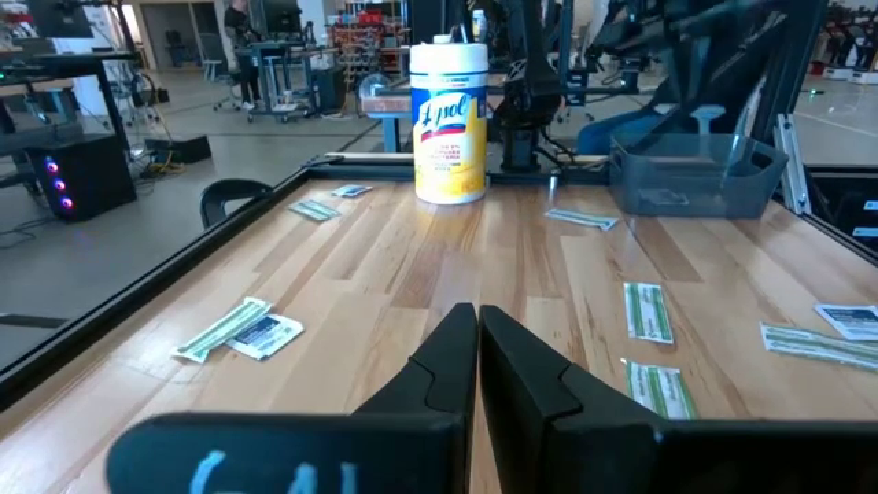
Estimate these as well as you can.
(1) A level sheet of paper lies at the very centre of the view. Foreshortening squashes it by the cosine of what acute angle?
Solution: 64°
